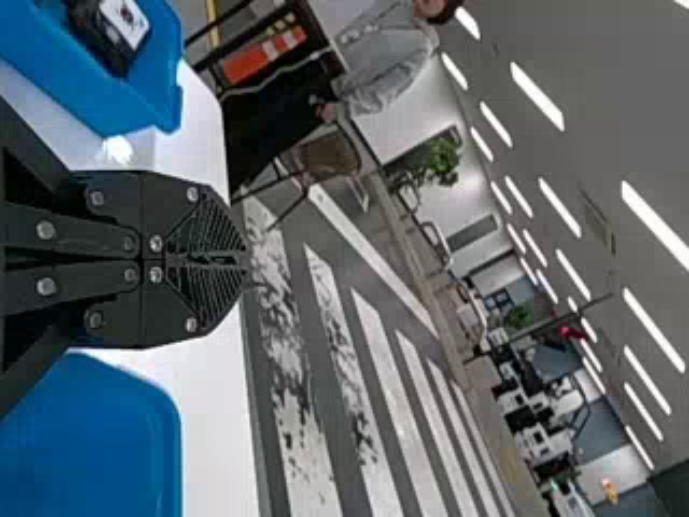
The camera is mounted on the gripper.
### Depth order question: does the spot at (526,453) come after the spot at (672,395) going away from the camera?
Yes.

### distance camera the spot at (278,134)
7.3 feet.

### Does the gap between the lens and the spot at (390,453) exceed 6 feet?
Yes.

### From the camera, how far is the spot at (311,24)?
5.8 feet.

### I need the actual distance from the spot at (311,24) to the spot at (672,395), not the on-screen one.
23.9 feet.

